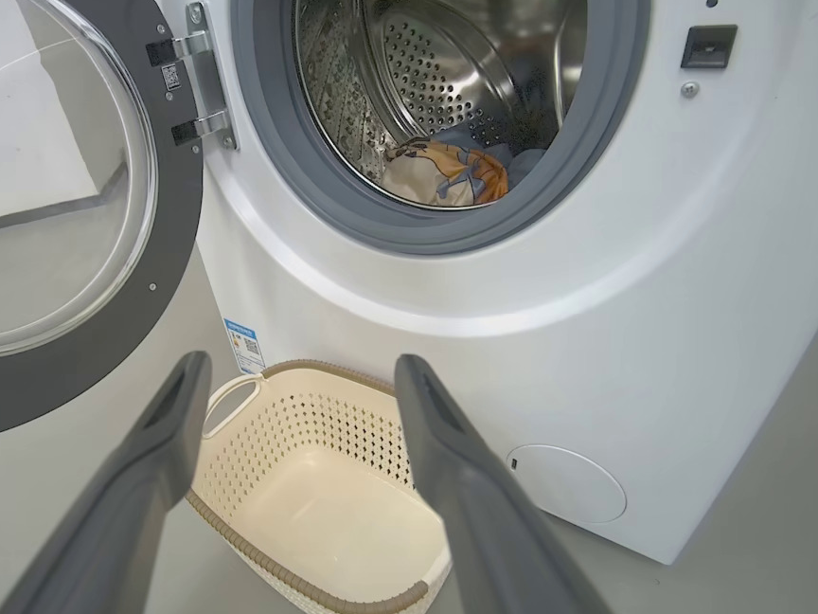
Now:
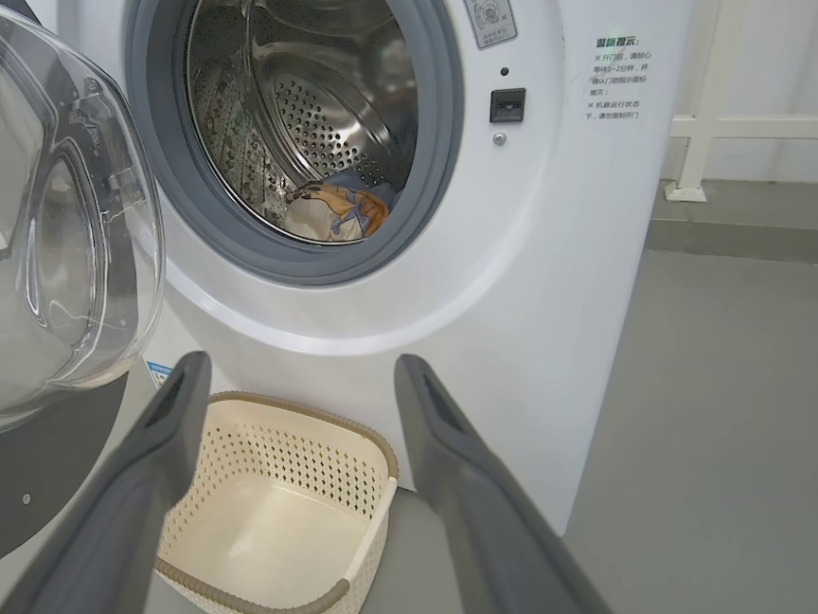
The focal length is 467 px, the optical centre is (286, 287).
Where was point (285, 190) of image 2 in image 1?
[384, 147]
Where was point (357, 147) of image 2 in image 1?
[471, 101]
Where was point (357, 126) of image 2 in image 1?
[475, 77]
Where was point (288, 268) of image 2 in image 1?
[389, 233]
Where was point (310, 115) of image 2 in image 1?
[421, 62]
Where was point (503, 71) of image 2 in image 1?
[709, 1]
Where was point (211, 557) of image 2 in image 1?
[275, 529]
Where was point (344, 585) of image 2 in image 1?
[422, 587]
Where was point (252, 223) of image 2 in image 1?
[350, 179]
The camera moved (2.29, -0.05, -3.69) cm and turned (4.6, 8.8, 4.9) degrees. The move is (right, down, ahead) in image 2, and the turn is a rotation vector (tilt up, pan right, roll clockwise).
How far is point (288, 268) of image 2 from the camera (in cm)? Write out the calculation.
In image 1: (389, 233)
Lens distortion: small
With the camera's turn undone = (389, 233) rotated by (-4.6, -8.8, -4.9) degrees = (312, 266)
Disparity in x = 312 - 288 = 24 px
Pixels from centre = 312 - 286 = 26 px
Depth = (focal length × move right - pixels from centre × move ahead) / disparity = (467 × 2.29 - 26 × (-3.69)) / 24 = (1069.43 - (-95.94)) / 24 = 1165.37 / 24 = 48.6 cm
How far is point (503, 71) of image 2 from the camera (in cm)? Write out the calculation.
In image 1: (709, 1)
Lens distortion: too large to triangulate
Estimated depth ≈ 29.6 cm
